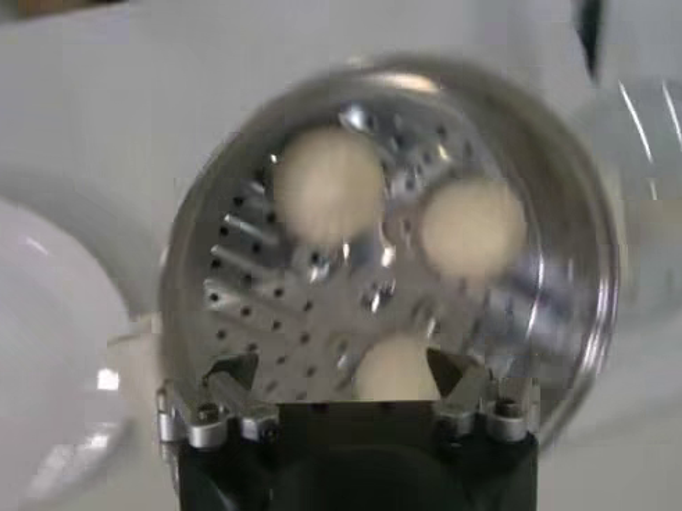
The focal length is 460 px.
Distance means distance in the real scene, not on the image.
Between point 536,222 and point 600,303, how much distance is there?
0.07 m

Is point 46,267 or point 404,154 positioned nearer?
point 404,154

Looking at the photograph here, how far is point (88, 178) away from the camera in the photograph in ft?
1.38

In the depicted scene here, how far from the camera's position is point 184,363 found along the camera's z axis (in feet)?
0.95

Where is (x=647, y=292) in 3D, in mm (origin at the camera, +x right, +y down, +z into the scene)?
(397, 48, 594)

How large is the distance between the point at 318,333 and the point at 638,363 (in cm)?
50.3

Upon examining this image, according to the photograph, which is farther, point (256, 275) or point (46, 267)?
point (46, 267)

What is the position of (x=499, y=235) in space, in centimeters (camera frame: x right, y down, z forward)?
(11.2, -1.4, 32.6)

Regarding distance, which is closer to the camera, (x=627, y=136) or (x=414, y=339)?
(x=414, y=339)

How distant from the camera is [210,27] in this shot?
421 millimetres

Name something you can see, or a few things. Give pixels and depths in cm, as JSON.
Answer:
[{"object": "baozi", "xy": [329, 185], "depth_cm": 28.9}]

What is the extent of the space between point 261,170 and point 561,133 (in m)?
0.19

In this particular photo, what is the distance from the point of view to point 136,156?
0.43m

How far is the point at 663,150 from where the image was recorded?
0.56 metres

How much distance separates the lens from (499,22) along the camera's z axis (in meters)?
0.48

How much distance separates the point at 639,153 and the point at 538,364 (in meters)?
0.34

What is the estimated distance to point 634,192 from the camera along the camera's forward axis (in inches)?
21.85

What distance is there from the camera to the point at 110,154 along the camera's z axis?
1.386ft
